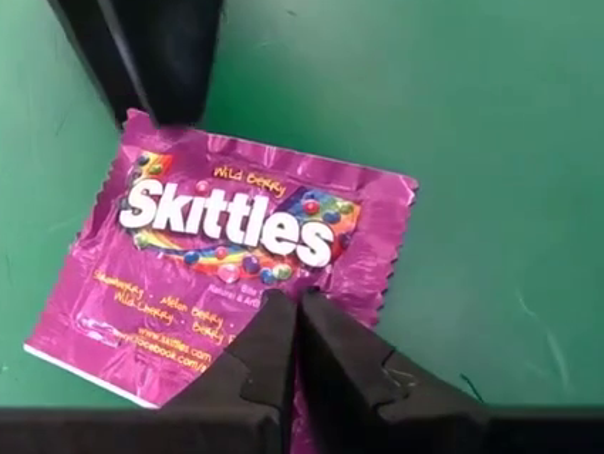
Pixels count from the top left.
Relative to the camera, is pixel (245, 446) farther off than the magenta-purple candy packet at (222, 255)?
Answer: no
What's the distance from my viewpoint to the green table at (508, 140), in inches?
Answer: 4.4 inches
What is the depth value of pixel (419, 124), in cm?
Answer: 11.8 centimetres
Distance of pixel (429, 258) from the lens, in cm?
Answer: 10.4 centimetres
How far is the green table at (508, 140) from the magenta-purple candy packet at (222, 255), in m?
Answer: 0.072 metres
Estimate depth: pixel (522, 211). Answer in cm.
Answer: 10.5 centimetres
